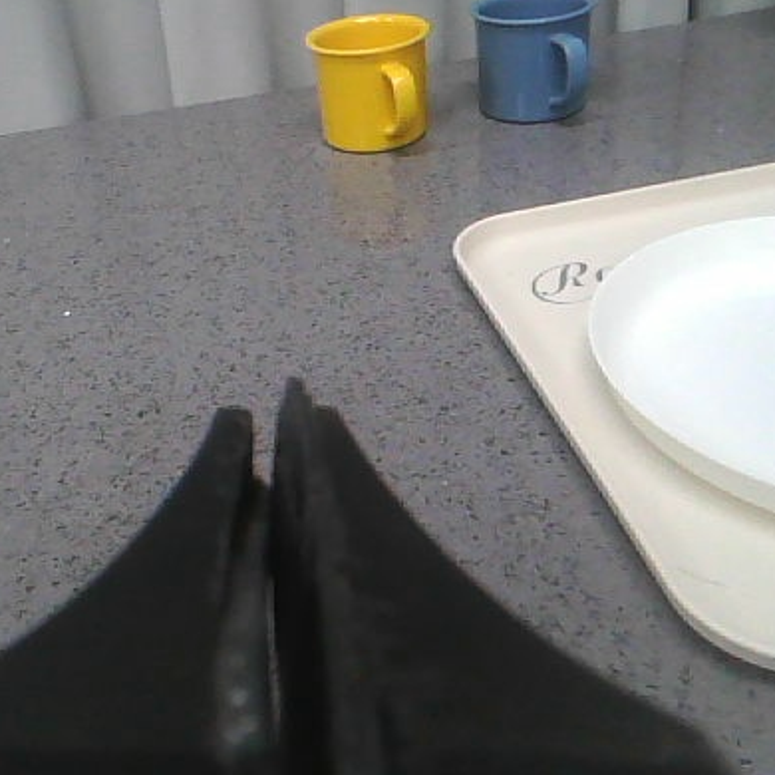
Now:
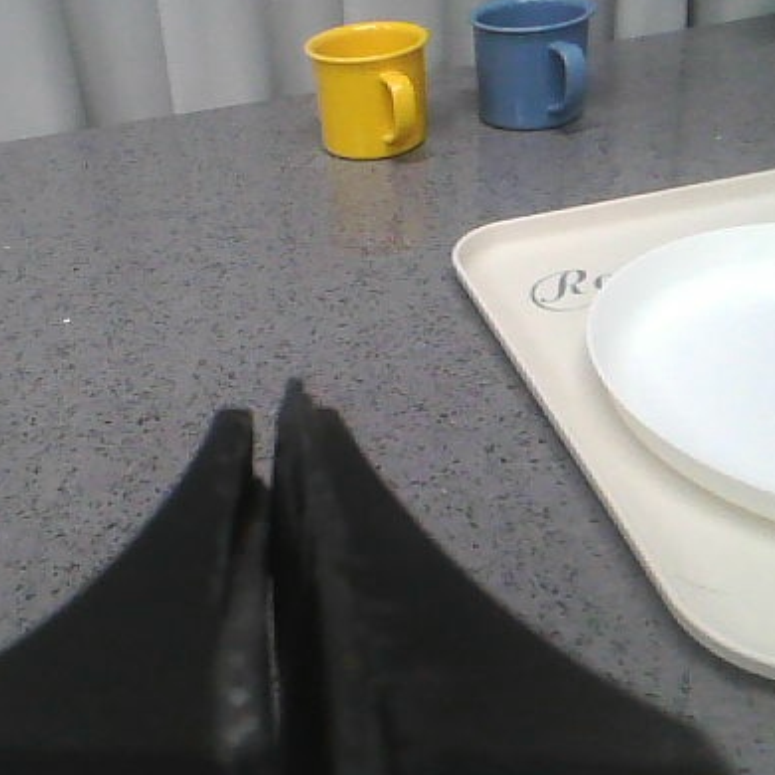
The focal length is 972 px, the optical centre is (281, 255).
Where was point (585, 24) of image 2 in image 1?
[586, 17]
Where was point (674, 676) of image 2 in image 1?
[675, 668]
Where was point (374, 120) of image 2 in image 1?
[376, 112]
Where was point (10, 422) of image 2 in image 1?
[11, 414]
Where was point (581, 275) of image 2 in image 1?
[582, 267]
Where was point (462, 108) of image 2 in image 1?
[463, 100]
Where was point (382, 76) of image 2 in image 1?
[383, 68]
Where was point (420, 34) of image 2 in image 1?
[421, 27]
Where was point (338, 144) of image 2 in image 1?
[340, 136]
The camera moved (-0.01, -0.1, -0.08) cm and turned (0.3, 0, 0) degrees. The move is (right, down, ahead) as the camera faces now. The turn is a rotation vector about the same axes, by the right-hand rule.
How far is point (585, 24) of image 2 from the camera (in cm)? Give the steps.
Same point in image 1: (586, 17)
Lens distortion: small
Without the rotation = (586, 17) rotated by (-0.3, 0, 0) degrees = (586, 22)
Shift in y = 22 - 24 = -2 px, too small to triangulate
Estimated depth: about 58.9 cm
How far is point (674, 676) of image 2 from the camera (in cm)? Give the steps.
Same point in image 1: (675, 668)
Lens distortion: small
Without the rotation = (675, 668) rotated by (-0.3, 0, 0) degrees = (676, 674)
Shift in x = 676 - 674 = 2 px, too small to triangulate
Estimated depth: about 26.8 cm
